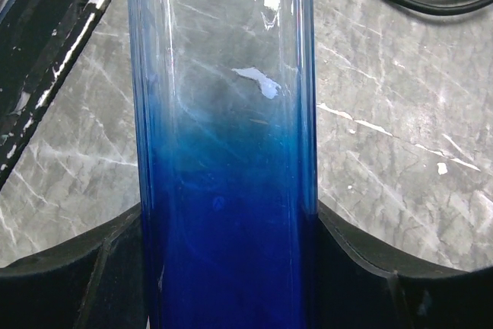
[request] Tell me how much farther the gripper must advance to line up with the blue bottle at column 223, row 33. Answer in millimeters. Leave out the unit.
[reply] 13
